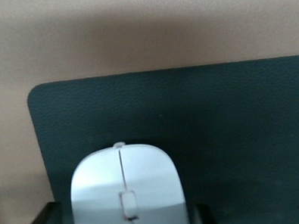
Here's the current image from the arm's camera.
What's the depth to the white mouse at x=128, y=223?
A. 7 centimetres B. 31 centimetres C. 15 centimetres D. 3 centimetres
C
